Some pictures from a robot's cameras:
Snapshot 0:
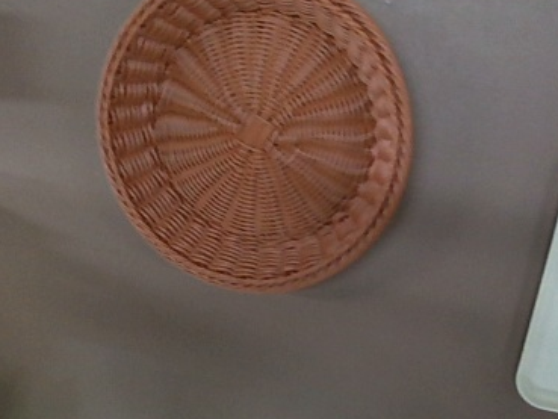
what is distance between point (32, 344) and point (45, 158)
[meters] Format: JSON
{"estimate_m": 0.232}
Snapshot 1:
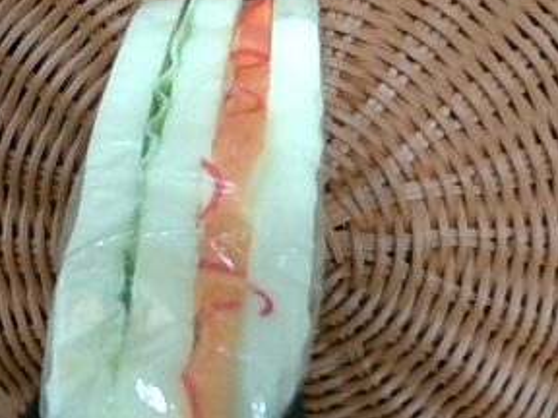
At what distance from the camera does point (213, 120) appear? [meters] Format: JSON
{"estimate_m": 0.158}
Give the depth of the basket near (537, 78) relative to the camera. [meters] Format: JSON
{"estimate_m": 0.210}
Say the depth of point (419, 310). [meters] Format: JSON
{"estimate_m": 0.223}
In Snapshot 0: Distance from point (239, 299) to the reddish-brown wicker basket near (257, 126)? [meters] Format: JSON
{"estimate_m": 0.186}
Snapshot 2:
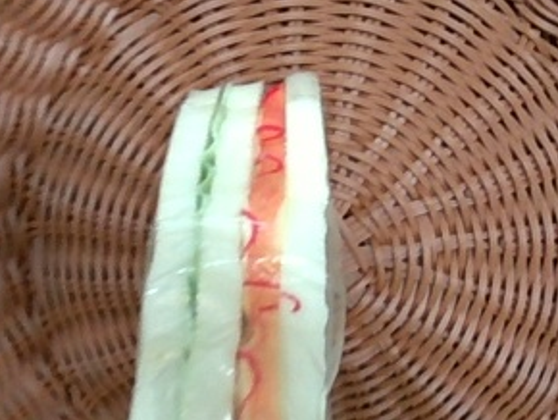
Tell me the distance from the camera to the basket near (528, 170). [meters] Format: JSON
{"estimate_m": 0.265}
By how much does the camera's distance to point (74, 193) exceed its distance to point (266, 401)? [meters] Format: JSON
{"estimate_m": 0.098}
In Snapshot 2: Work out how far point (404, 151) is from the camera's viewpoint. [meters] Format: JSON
{"estimate_m": 0.268}
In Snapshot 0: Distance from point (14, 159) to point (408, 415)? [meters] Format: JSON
{"estimate_m": 0.511}
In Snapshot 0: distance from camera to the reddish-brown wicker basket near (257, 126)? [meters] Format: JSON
{"estimate_m": 0.568}
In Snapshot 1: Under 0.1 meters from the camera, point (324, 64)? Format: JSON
{"estimate": false}
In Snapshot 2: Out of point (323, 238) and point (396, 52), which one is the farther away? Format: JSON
{"estimate": "point (396, 52)"}
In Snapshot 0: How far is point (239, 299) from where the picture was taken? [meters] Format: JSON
{"estimate_m": 0.630}
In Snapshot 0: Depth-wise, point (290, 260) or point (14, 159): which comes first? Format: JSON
{"estimate": "point (290, 260)"}
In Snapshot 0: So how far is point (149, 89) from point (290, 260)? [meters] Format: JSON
{"estimate_m": 0.214}
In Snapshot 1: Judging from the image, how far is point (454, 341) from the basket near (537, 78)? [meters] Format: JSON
{"estimate_m": 0.079}
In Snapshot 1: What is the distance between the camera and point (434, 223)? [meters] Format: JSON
{"estimate_m": 0.220}
